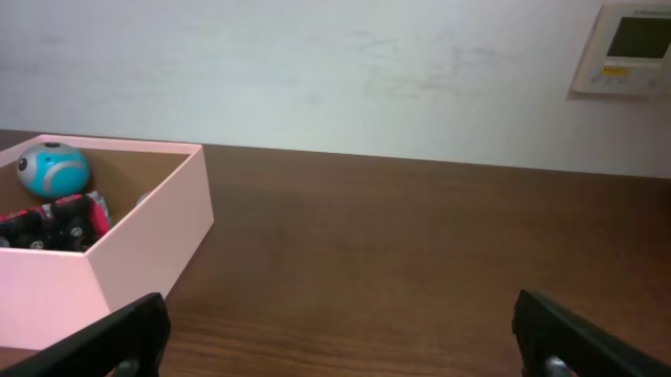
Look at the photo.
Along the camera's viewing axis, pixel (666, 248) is 16 in out.
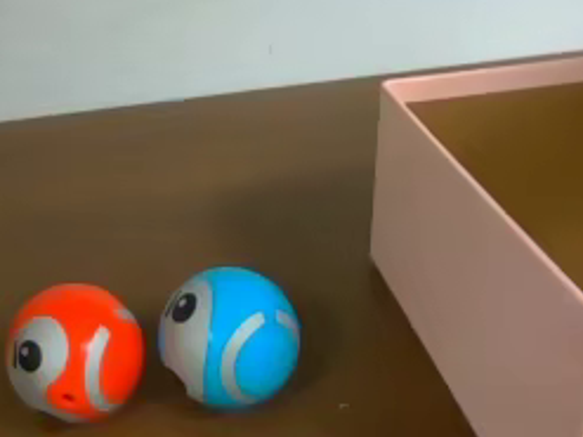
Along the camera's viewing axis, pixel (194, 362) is 12 in out.
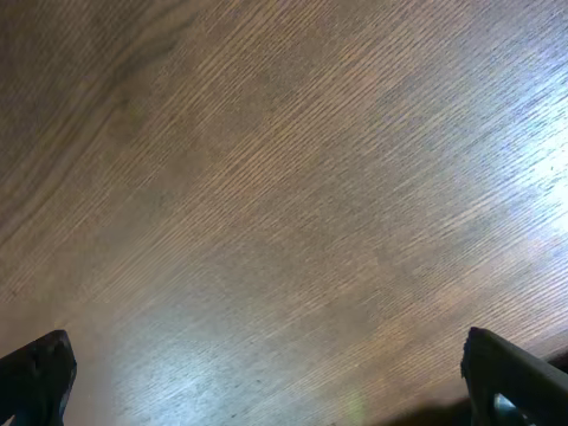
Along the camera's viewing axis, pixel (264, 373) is 12 in out.
